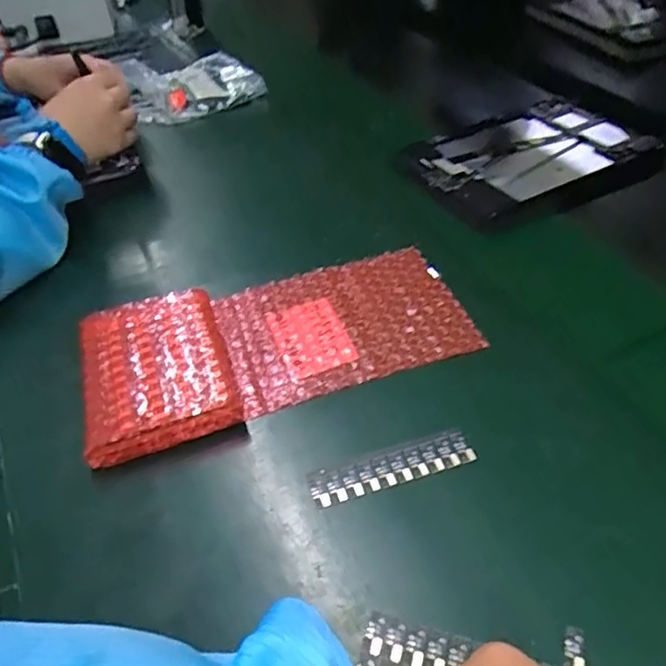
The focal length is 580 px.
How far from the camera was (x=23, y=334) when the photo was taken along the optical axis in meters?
0.450

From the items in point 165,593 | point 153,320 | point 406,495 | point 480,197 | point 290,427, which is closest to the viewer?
point 165,593

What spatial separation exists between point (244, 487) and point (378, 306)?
17.3 cm

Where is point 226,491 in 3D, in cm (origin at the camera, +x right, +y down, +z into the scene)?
(-6.3, 9.4, 34.5)

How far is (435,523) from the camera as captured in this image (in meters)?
0.324

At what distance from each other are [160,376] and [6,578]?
0.137 m

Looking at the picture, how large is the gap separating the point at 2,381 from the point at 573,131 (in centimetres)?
61.0

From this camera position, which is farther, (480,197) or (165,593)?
(480,197)

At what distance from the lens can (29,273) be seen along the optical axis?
18.30 inches

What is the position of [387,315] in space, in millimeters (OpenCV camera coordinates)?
(41, -13, 438)

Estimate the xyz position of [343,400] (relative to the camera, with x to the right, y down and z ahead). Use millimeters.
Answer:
(7, 45, 389)

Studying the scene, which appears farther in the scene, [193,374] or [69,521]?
[193,374]

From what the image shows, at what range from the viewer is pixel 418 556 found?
312 millimetres

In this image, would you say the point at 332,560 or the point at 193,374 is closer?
the point at 332,560

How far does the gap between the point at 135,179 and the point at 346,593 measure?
453mm

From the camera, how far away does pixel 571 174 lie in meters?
0.565

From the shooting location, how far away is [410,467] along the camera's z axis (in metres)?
0.348

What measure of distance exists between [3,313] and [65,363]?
0.309 feet

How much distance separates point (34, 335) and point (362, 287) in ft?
0.842

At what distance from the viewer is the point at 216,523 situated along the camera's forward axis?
32.9cm

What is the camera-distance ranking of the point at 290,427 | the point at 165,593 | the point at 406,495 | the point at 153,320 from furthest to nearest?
the point at 153,320 → the point at 290,427 → the point at 406,495 → the point at 165,593

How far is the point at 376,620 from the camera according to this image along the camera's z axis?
0.288 metres

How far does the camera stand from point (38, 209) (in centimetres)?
45.7
